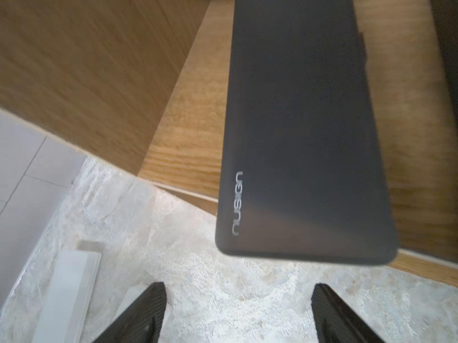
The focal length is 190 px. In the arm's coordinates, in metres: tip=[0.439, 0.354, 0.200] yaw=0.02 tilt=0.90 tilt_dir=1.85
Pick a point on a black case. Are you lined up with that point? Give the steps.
Black case: pixel (298, 133)
Spot straight below the gripper: (282, 273)
Error right in the image ≈ 0.034 m
Error up in the image ≈ 0.065 m
Image right, in the arm's axes = (cos(yaw), sin(yaw)) = (cos(0.02), sin(0.02)) = (1.000, 0.020)
Image up, in the arm's axes = (-sin(yaw), cos(yaw)) = (-0.020, 1.000)
Move = error right · image right + error up · image up = 0.034 · (1.000, 0.020) + 0.065 · (-0.020, 1.000) = (0.033, 0.066) m
Target = tip + move = (0.439, 0.354) + (0.033, 0.066) = (0.472, 0.420) m
Distance to move = √(0.033² + 0.066²) = 0.074 m
Lined up (within 0.02 m)? 0.074 ≥ 0.02, so no
